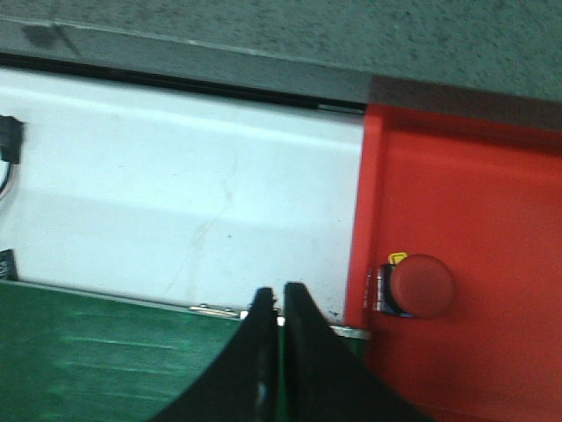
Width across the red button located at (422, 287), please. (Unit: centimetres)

3.6 centimetres

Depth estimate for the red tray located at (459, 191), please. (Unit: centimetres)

34.9 centimetres

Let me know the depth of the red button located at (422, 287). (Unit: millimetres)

258 millimetres

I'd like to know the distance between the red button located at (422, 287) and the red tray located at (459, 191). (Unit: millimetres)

123 millimetres

